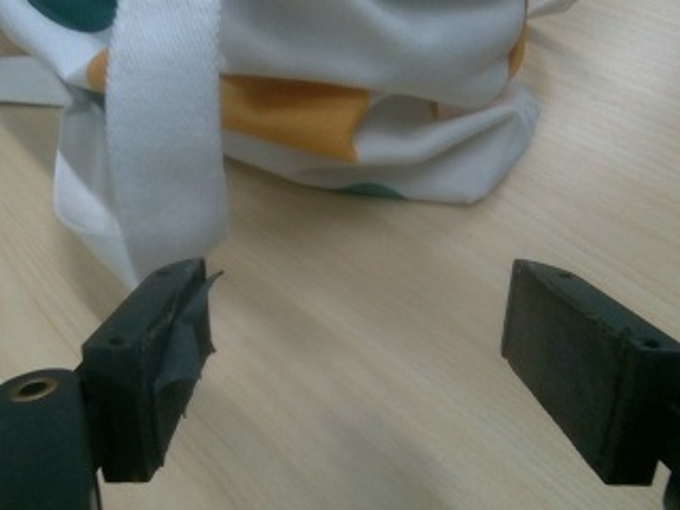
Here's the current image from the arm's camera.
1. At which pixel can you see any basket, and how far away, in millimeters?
not found
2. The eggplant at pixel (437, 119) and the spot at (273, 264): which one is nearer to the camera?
no eggplant in this image
